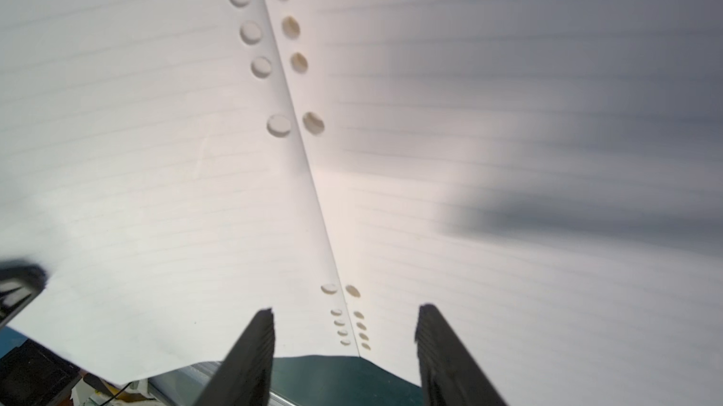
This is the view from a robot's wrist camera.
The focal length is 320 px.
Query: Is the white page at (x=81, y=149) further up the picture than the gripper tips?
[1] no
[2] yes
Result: [2]
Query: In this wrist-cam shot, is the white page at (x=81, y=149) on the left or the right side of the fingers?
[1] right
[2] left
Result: [2]
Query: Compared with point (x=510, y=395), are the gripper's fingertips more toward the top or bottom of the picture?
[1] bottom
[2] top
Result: [2]
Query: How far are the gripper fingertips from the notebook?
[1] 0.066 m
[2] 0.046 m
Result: [1]
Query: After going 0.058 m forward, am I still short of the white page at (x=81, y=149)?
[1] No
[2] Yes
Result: [1]
